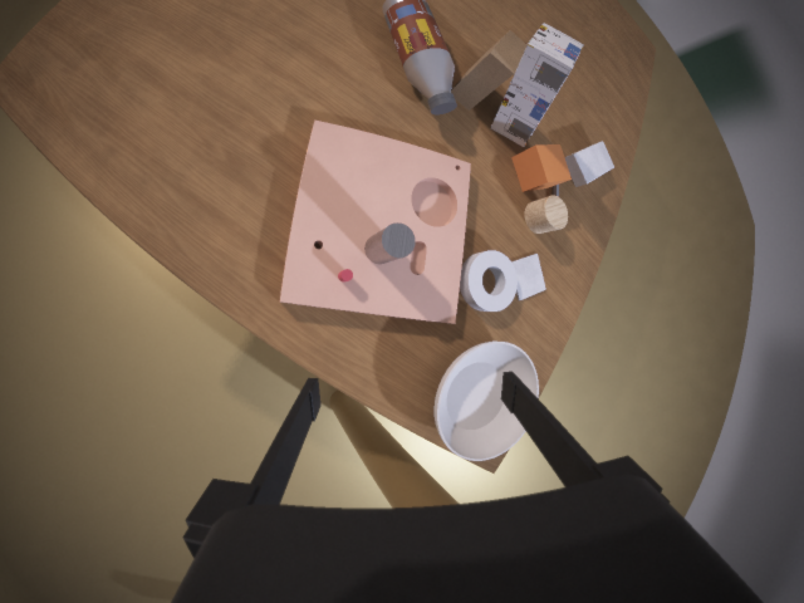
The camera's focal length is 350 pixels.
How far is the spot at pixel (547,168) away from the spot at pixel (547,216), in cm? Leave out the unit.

6

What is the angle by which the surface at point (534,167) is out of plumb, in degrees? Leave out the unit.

0

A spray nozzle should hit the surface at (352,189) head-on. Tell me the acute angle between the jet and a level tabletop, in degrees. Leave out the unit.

90

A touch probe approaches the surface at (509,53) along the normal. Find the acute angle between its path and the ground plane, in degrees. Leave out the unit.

90

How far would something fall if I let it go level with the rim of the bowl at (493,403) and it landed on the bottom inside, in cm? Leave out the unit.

3

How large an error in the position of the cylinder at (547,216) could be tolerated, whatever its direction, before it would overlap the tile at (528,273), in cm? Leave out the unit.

3

